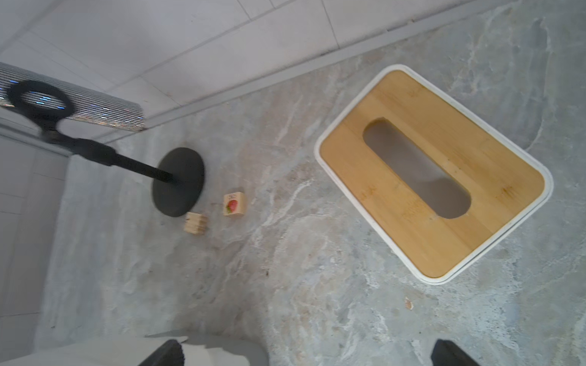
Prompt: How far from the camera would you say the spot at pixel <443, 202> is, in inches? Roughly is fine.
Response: 10in.

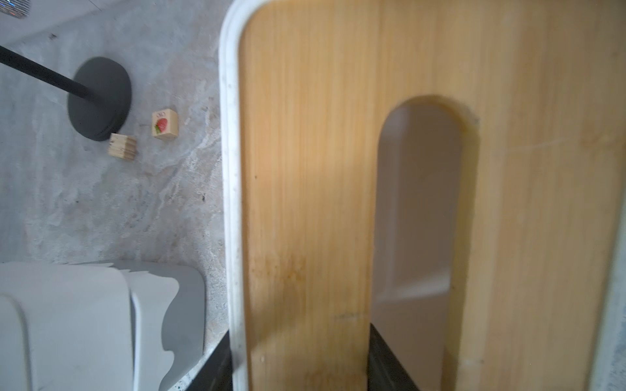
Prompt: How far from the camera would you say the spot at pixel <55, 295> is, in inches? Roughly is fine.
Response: 6in.

